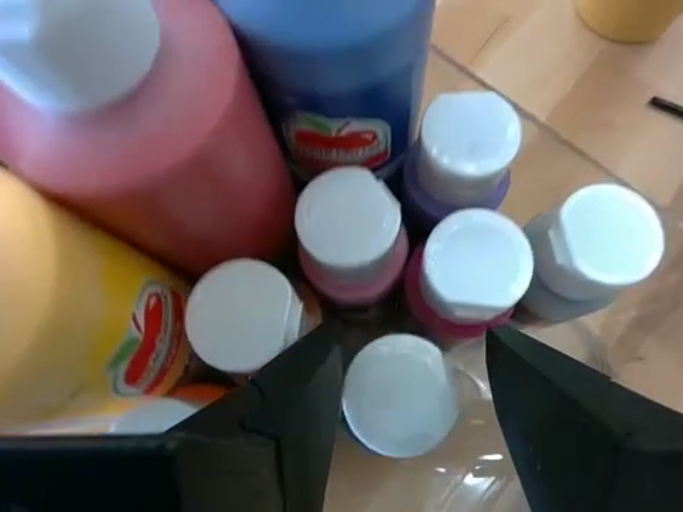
Of the spot at <466, 23> and the spot at <97, 46>, the camera is farther from the spot at <466, 23>.
Measured point to point, the spot at <399, 397> and the spot at <97, 46> are 9cm apart.
In the real scene, the spot at <189, 64> and the spot at <572, 231> are separated by 9cm, point to point.
In camera coordinates, the spot at <572, 231> has a depth of 11cm.
The spot at <189, 64> lies at roughly 9cm from the camera.
The 3D distance between the spot at <3, 121> and the spot at <466, 23> comes to 23cm.
Between the spot at <3, 121> and the spot at <399, 397>, the one that comes first in depth is the spot at <3, 121>.
